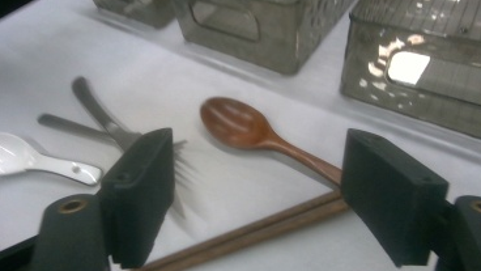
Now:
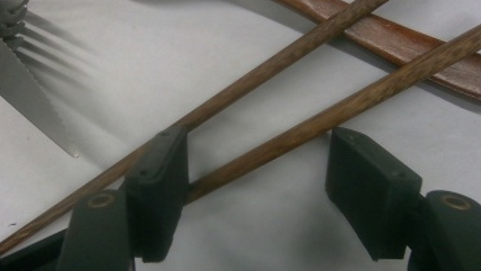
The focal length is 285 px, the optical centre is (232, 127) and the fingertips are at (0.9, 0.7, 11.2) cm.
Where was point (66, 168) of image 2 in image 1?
[172, 239]
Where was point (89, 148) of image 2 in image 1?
[188, 227]
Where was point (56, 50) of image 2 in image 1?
[179, 169]
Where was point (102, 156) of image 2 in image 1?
[196, 234]
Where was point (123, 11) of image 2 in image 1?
[218, 156]
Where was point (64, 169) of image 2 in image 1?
[171, 240]
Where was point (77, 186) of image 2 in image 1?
[178, 249]
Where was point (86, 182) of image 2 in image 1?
[185, 247]
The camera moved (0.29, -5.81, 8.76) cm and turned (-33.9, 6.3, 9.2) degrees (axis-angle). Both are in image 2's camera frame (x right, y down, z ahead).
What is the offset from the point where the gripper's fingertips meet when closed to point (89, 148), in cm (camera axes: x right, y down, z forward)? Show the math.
Same point in image 1: (188, 227)
Lens distortion: small
Without the rotation = (188, 227) rotated by (33.9, -6.3, -9.2) degrees = (159, 62)
Parallax in y = 62 − 148 = -86 px
Pixels from centre = 62 − 127 = -65 px
Depth = (focal length × move down − pixels from centre × move ahead) / parallax = (285 × (-5.81) − (-65) × 8.76) / (-86) = (-1655.85 − (-569.4)) / (-86) = -1086.45 / (-86) = 12.6 cm
Right of the camera = (x − centre x) × depth / focal length = (89 − 232) × 12.6 / 285 = -6.3 cm
Down from the camera = (y − centre y) × depth / focal length = (148 − 127) × 12.6 / 285 = 0.9 cm
Offset = (right, down, depth) − fingertips = (-6.3, 0.9, 12.6) − (0.9, 0.7, 11.2) = (-7.2, 0.2, 1.4) cm
Between the fingers? no
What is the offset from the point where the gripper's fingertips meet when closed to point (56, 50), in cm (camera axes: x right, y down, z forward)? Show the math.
Same point in image 1: (179, 169)
Lens distortion: small
Without the rotation = (179, 169) rotated by (33.9, -6.3, -9.2) degrees = (132, 3)
Parallax in x = 132 − 56 = 76 px
Pixels from centre = 132 − 232 = -100 px
Depth = (focal length × move right − pixels from centre × move ahead) / parallax = (285 × 0.29 − (-100) × 8.76) / 76 = (82.65 − (-876)) / 76 = 958.65 / 76 = 12.6 cm
Right of the camera = (x − centre x) × depth / focal length = (56 − 232) × 12.6 / 285 = -7.8 cm
Down from the camera = (y − centre y) × depth / focal length = (50 − 127) × 12.6 / 285 = -3.4 cm
Offset = (right, down, depth) − fingertips = (-7.8, -3.4, 12.6) − (0.9, 0.7, 11.2) = (-8.7, -4.1, 1.4) cm
Between the fingers? no
